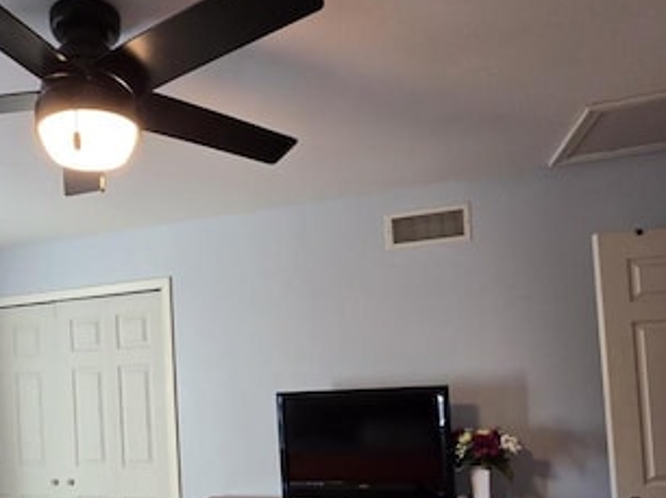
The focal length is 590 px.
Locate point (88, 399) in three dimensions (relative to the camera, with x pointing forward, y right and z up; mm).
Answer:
(3399, -1520, -927)

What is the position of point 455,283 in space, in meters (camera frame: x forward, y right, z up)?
(3.17, 0.59, -0.20)

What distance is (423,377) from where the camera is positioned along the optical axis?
10.1 feet

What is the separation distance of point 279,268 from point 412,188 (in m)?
0.79

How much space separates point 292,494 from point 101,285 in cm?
172

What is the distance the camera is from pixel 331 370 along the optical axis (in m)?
3.18

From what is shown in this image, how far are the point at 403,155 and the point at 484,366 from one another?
1106 mm

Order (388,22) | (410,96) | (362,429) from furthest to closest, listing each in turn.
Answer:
(362,429) > (410,96) > (388,22)

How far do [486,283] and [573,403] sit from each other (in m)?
0.69

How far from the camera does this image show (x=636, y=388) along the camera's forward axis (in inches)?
107

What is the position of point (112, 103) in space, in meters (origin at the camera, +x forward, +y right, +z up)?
(1.24, -0.47, 0.30)

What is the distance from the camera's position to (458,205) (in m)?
3.23

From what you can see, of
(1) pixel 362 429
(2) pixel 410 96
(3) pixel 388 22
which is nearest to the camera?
(3) pixel 388 22

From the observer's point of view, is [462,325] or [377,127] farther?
[462,325]

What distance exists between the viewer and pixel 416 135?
8.43ft

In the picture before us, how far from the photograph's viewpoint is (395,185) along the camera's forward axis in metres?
3.23

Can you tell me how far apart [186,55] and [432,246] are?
7.07 feet

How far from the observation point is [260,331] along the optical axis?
328 centimetres

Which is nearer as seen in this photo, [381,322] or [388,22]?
[388,22]

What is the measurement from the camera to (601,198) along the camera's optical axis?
124 inches

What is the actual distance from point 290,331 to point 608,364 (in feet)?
4.83

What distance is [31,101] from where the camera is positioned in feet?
4.30

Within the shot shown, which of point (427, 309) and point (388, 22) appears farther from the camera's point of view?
point (427, 309)
